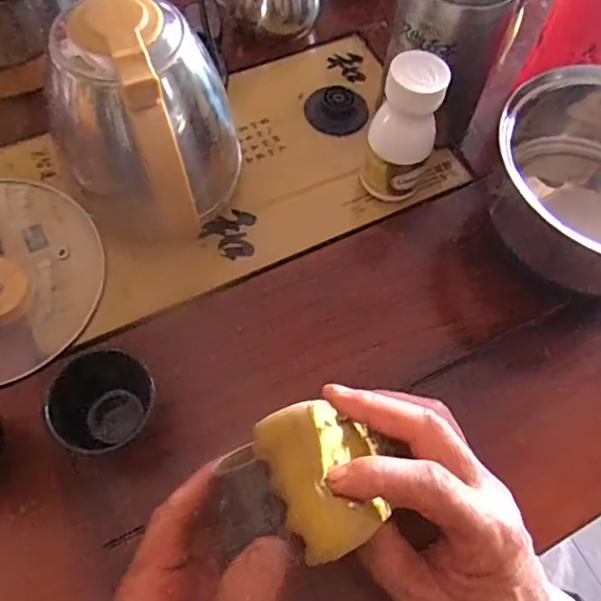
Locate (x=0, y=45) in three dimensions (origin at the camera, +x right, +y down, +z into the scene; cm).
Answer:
(-24.5, -20.8, 46.5)

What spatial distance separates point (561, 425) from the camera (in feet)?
1.29

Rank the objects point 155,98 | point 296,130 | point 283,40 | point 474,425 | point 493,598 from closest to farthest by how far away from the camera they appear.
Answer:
point 493,598, point 155,98, point 474,425, point 296,130, point 283,40

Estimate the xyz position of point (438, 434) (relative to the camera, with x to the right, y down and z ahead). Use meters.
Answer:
(0.069, 0.066, 0.282)

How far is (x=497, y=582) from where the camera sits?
10.27 inches

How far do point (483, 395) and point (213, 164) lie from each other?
0.866 feet

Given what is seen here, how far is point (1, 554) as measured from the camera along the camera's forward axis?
356 millimetres

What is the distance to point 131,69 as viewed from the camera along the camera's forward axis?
1.027ft

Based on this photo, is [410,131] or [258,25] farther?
[258,25]

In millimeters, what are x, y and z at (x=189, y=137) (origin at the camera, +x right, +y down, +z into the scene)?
(-77, -113, 394)

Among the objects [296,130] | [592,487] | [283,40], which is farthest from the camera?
[283,40]

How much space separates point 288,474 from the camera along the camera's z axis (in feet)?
0.84

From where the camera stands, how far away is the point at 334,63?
1.764ft

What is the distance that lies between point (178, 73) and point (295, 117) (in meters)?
0.17

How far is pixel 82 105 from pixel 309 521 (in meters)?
0.28

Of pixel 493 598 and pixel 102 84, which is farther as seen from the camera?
pixel 102 84

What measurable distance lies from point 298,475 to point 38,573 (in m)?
0.22

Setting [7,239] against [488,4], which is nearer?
[488,4]

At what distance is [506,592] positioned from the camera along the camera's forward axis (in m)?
0.26

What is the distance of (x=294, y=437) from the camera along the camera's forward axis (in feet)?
0.85

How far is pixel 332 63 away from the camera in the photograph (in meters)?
0.54

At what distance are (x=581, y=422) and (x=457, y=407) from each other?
84 millimetres

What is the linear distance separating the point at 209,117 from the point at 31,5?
203mm
